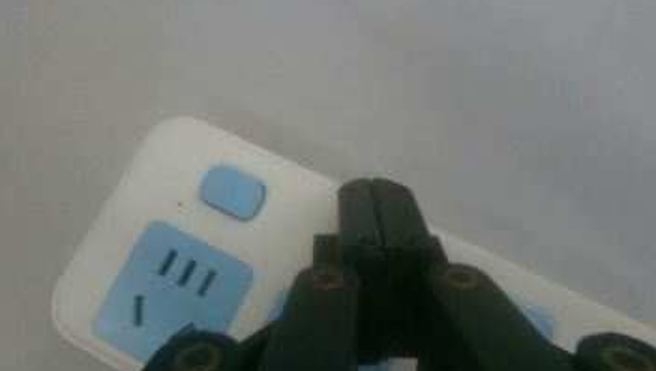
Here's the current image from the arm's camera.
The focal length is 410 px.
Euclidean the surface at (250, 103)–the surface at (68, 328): 3.6 inches
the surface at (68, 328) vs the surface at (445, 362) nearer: the surface at (445, 362)
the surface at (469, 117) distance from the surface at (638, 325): 3.2 inches
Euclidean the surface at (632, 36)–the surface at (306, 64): 5.0 inches
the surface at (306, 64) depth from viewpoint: 6.2 inches
